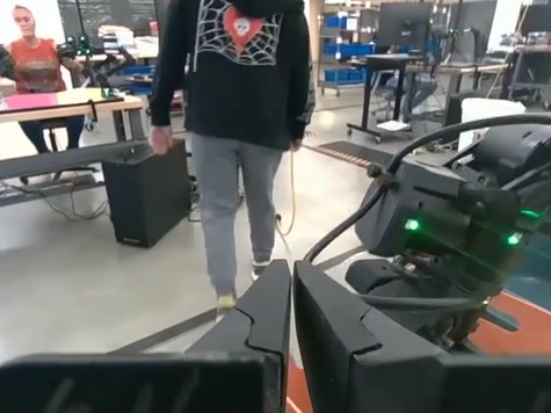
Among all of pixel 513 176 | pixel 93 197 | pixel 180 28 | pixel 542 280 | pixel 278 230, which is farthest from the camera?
pixel 93 197

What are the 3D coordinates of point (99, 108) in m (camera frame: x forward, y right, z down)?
(2.333, -1.124, -0.624)

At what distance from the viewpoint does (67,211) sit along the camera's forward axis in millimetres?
2752

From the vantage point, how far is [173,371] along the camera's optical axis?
1.34 inches

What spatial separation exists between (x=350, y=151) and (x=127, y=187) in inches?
104.70

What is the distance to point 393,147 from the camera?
14.048ft

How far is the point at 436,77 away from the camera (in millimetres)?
4661

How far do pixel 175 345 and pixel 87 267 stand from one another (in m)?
0.881

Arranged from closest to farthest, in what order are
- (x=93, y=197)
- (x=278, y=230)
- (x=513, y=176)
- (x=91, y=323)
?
(x=513, y=176)
(x=91, y=323)
(x=278, y=230)
(x=93, y=197)

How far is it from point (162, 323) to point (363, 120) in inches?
148.57

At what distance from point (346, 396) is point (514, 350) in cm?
44.6

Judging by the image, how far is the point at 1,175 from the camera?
7.190 ft

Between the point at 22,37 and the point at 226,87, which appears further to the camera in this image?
the point at 22,37

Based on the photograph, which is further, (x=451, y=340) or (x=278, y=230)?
(x=278, y=230)

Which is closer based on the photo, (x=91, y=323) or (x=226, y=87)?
(x=226, y=87)

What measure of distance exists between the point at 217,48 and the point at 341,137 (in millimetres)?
3569

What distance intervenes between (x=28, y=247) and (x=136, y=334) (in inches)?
46.81

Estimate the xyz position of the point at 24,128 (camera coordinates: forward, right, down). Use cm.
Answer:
(299.5, -207.8, -65.0)

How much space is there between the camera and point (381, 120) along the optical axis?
4.938 meters

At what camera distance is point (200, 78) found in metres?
1.284

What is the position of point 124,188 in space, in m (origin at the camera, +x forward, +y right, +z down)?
(2.178, -0.894, -0.106)

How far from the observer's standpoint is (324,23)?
608.1 cm

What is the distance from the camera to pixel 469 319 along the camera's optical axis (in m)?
0.324
